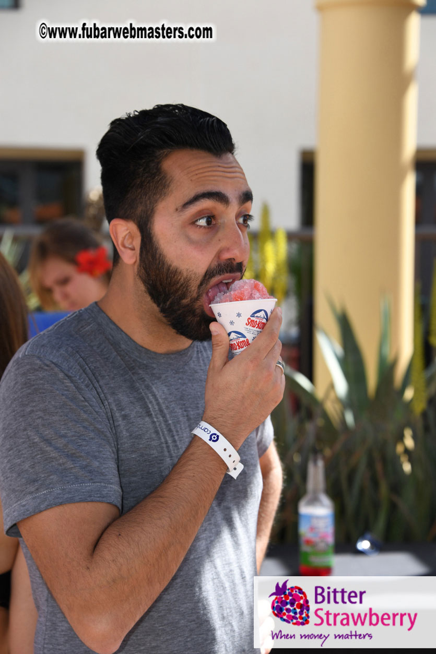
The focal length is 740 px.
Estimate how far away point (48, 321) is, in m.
3.154
